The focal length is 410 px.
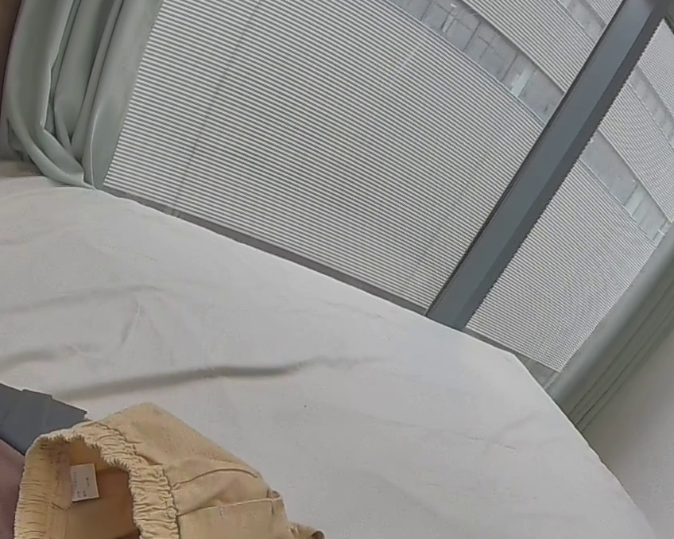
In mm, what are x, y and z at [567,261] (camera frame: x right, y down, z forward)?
(935, -75, 1583)

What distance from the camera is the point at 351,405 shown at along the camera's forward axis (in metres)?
0.67

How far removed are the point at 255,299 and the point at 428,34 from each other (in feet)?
3.25

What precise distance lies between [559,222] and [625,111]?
515mm

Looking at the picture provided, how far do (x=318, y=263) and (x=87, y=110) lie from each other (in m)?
0.84

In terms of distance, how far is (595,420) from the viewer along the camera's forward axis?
1.87 metres

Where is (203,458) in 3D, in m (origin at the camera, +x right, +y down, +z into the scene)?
(-0.095, 0.128, 0.256)

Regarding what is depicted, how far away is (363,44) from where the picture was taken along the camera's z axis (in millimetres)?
1213

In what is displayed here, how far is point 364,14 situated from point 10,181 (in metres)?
1.03

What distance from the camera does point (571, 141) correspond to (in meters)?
1.37

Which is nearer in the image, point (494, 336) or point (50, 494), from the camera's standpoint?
point (50, 494)

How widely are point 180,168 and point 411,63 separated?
29.92 inches

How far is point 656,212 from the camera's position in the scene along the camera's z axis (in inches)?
62.71

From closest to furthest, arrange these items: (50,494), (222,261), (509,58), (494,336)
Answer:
(50,494) < (222,261) < (509,58) < (494,336)

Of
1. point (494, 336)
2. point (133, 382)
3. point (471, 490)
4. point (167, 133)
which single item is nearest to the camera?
point (133, 382)

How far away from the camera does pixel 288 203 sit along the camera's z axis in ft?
4.38

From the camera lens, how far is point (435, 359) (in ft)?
3.66

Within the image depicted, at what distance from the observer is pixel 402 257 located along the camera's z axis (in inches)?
60.38

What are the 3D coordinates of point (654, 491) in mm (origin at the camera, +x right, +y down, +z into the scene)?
(1532, 932, 1441)

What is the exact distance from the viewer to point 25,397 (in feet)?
1.04

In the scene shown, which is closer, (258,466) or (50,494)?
(50,494)

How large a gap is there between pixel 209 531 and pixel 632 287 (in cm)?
200.9

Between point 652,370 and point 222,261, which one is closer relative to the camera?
point 222,261
